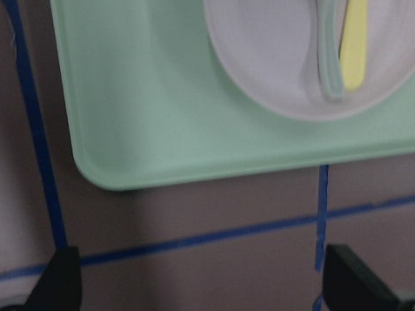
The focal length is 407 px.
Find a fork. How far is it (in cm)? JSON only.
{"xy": [355, 31], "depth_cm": 30.3}
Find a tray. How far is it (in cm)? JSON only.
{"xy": [138, 83], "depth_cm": 28.5}
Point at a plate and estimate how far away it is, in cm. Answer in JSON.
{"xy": [261, 31], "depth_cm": 29.3}
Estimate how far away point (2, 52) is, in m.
0.263
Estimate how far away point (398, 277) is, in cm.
40.7
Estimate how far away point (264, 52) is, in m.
0.299
